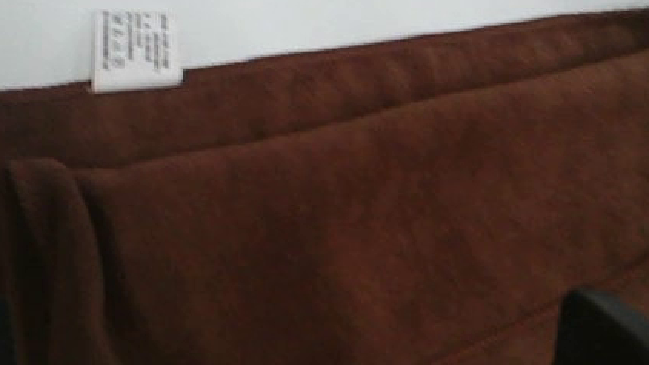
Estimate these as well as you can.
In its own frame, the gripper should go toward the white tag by 4.5 centimeters left and 1.5 centimeters up.
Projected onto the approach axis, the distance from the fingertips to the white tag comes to 13.6 centimeters.
